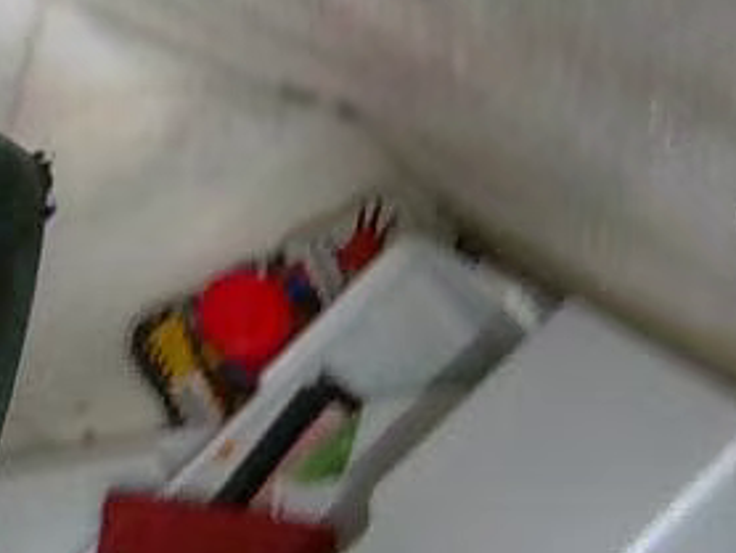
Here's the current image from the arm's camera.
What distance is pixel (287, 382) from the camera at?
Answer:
642 millimeters
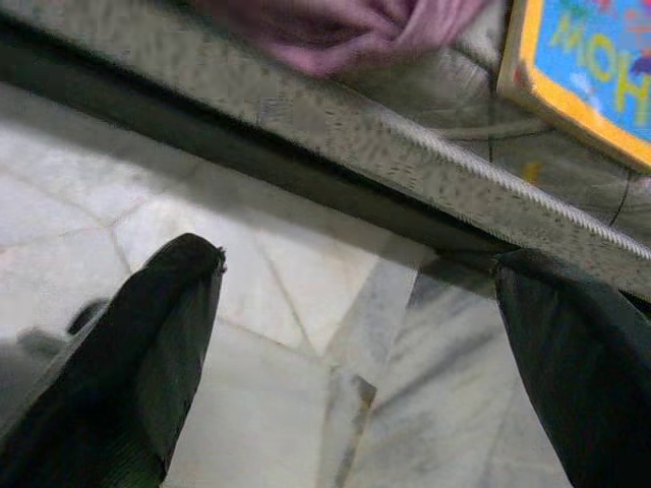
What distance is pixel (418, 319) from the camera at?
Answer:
749 millimeters
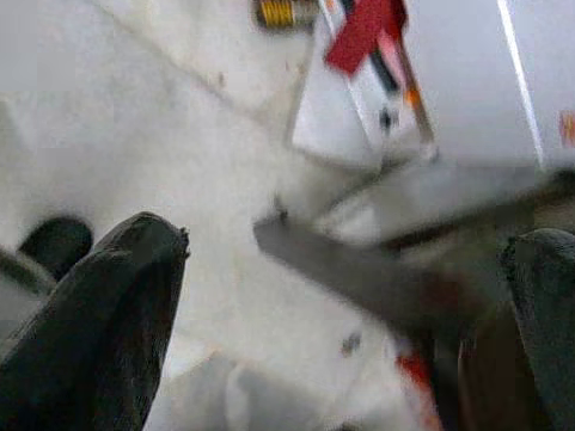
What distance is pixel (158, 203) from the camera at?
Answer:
632 millimeters
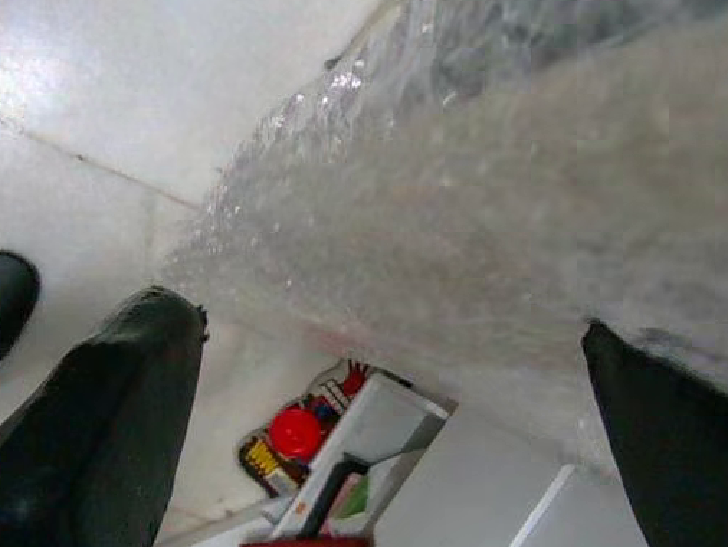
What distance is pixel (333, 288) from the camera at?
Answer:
141 millimeters
